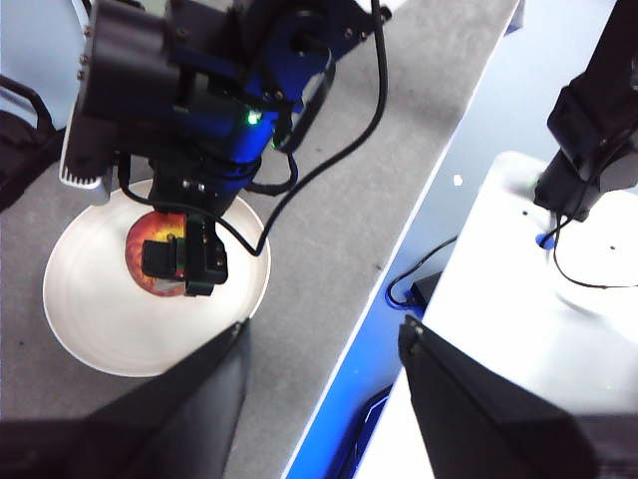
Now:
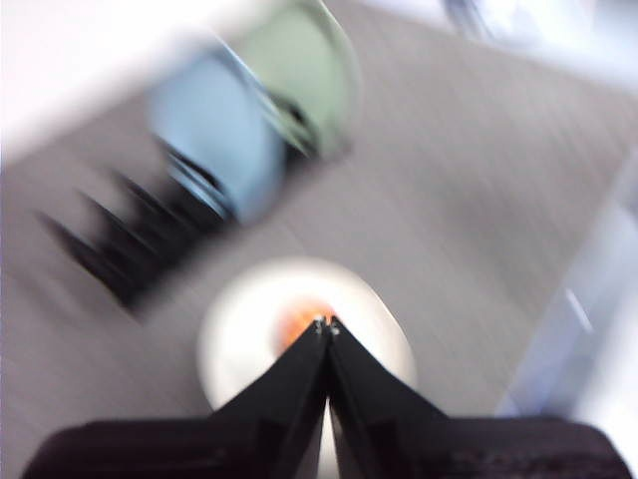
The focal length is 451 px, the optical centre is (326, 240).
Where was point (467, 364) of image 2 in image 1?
[336, 247]
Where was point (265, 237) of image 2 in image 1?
hidden
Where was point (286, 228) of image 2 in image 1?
hidden
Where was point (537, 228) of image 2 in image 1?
[398, 97]
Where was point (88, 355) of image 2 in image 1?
out of view
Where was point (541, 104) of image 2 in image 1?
out of view
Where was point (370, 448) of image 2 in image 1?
on the gripper
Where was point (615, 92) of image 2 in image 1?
out of view
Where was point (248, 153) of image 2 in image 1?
[48, 40]
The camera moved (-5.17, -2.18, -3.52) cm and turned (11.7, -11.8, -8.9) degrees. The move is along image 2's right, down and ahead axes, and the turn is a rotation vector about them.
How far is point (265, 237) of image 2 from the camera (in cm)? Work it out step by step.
Match in image 1: hidden, so can't triangulate
Depth ~ 59.7 cm
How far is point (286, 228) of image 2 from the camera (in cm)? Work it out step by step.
Match in image 1: hidden, so can't triangulate
Depth ~ 60.7 cm
